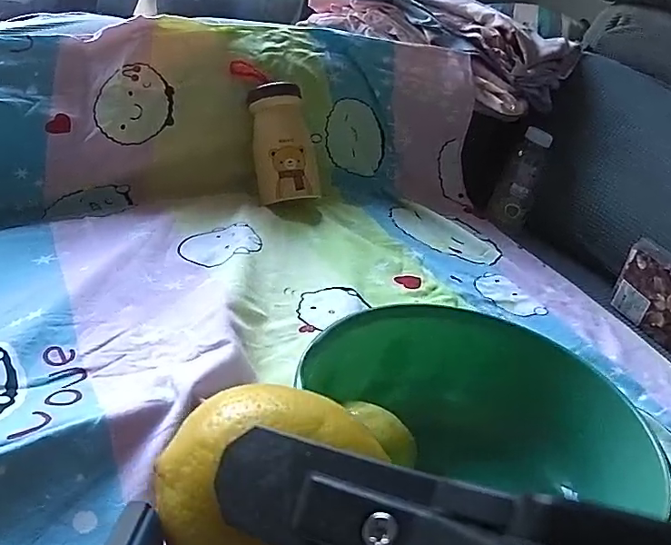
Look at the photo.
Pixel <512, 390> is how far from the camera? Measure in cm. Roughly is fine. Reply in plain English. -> Pixel <512, 390> appears at a camera distance of 35 centimetres.
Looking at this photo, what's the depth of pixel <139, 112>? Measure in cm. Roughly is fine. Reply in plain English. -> Pixel <139, 112> has a depth from the camera of 56 centimetres.
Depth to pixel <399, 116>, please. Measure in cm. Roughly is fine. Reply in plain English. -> Pixel <399, 116> lies at roughly 76 centimetres from the camera.
